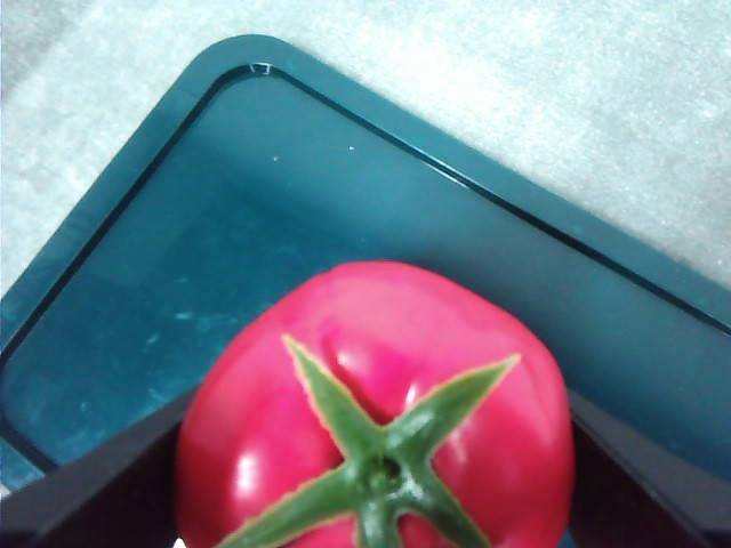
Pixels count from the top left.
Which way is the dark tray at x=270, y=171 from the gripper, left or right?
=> left
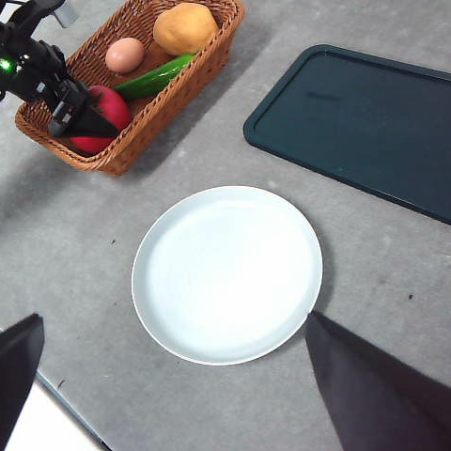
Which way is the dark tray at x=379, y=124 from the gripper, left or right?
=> right
